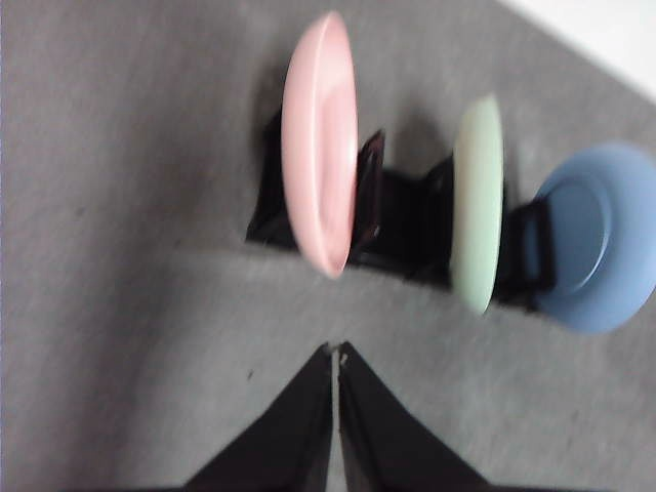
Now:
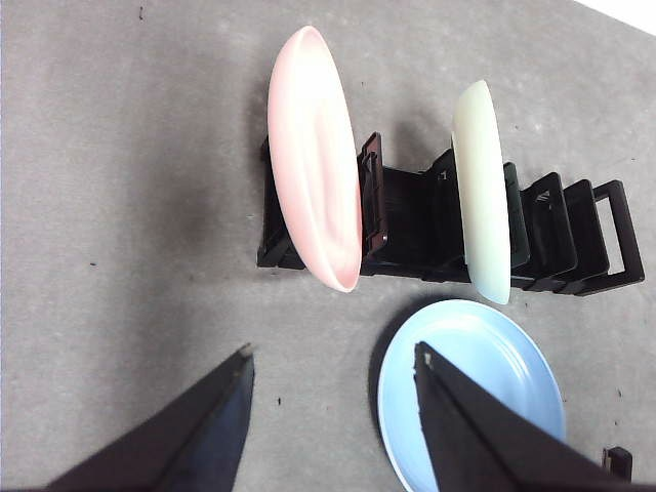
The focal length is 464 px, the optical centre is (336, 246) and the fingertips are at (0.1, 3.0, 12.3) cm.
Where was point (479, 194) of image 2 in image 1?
[475, 202]
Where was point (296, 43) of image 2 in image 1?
[321, 30]
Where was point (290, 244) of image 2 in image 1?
[284, 221]
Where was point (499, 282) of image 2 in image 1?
[481, 291]
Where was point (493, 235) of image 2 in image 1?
[483, 244]
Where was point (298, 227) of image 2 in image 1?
[300, 200]
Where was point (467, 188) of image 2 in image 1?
[464, 195]
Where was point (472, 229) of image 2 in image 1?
[462, 235]
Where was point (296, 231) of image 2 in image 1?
[297, 204]
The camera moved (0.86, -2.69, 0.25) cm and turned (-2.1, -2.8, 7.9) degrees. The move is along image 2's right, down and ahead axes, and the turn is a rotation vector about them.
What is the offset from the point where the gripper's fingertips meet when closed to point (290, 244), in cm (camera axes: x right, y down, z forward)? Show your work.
Same point in image 1: (284, 221)
Lens distortion: small
Without the rotation = (284, 221) rotated by (2.1, 2.8, -7.9) degrees = (303, 210)
Shift in y = 210 - 244 = -34 px
Pixels from centre = 210 - 246 = -36 px
Depth = (focal length * move down - pixels from centre * move ahead) / shift = (464 * (-2.69) - (-36) * 0.25) / (-34) = (-1248.16 - (-9)) / (-34) = -1239.16 / (-34) = 36.4 cm
Right of the camera = (x - centre x) * depth / focal length = (290 - 336) * 36.4 / 464 = -3.6 cm
Down from the camera = (y - centre y) * depth / focal length = (244 - 246) * 36.4 / 464 = -0.2 cm
Offset = (right, down, depth) - fingertips = (-3.6, -0.2, 36.4) - (0.1, 3.0, 12.3) = (-3.7, -3.2, 24.1) cm
Between the fingers? no
